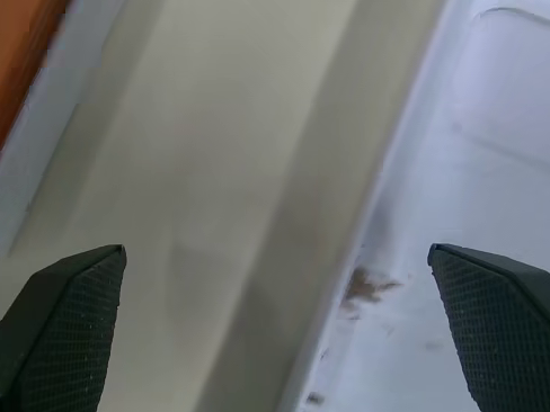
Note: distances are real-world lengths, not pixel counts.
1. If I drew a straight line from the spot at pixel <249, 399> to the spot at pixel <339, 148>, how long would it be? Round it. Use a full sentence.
A straight line from the spot at pixel <249, 399> to the spot at pixel <339, 148> would be 8cm long.
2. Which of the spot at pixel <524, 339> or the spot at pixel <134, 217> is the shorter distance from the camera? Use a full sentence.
Comparing the spot at pixel <524, 339> with the spot at pixel <134, 217>, the nearer to the camera is the spot at pixel <524, 339>.
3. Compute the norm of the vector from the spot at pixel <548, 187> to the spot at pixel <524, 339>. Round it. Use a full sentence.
From the spot at pixel <548, 187> to the spot at pixel <524, 339> it is 8cm.
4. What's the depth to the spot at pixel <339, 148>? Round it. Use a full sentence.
The camera sees the spot at pixel <339, 148> at a depth of 14cm.
